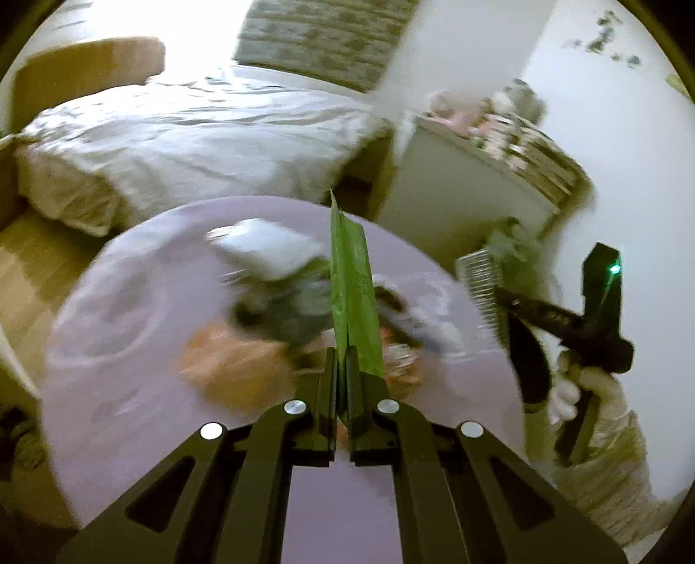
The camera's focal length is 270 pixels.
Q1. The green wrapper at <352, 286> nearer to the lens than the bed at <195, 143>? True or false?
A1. True

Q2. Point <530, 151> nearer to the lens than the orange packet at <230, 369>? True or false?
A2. False

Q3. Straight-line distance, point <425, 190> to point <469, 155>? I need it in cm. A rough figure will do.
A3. 19 cm

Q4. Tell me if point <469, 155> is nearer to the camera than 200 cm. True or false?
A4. True

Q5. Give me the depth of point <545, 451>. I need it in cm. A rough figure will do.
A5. 30 cm

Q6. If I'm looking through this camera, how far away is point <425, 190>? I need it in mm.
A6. 780 mm

